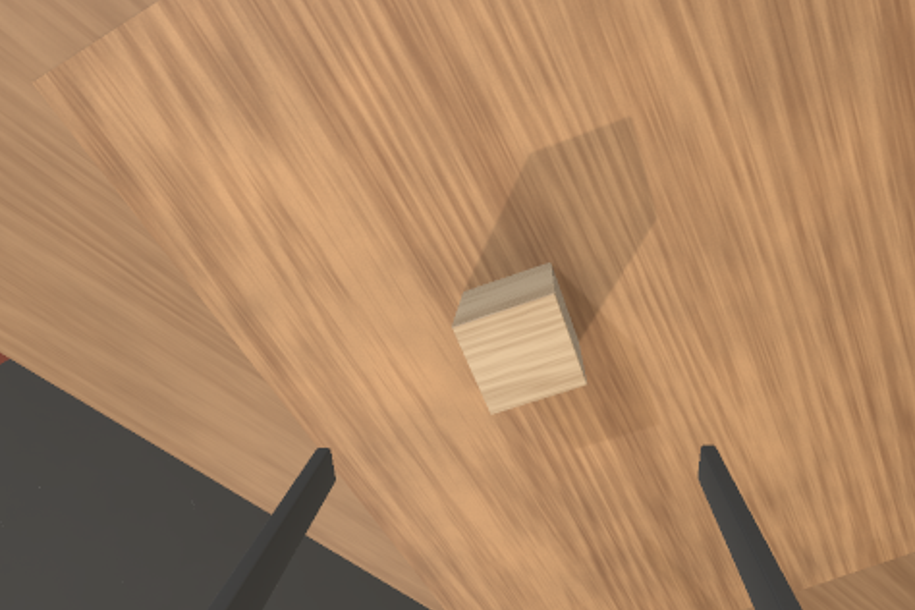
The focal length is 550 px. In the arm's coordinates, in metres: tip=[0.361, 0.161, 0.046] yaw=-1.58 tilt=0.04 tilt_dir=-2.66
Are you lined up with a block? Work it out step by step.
Block: pixel (520, 338)
Spot straight below the gripper: (519, 344)
Gap right in the image ≈ 0.000 m
Gap up in the image ≈ 0.003 m
Image right, in the arm's axes = (cos(yaw), sin(yaw)) = (cos(-1.58), sin(-1.58)) = (-0.009, -1.000)
Image up, in the arm's axes = (-sin(yaw), cos(yaw)) = (1.000, -0.009)
Move = gap right × image right + gap up × image up = 0.000 × (-0.009, -1.000) + 0.003 × (1.000, -0.009) = (0.003, 0.000) m
New position = tip + move = (0.361, 0.161) + (0.003, 0.000) = (0.364, 0.161) m
Distance to move = √(0.003² + 0.000²) = 0.003 m
Lined up (within 0.02 m)? 0.003 < 0.02, so yes
